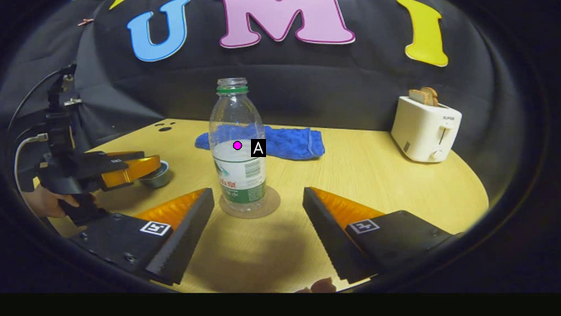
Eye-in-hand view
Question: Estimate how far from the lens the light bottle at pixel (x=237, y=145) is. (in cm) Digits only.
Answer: 17.9

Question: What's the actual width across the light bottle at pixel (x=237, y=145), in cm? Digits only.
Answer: 6.4

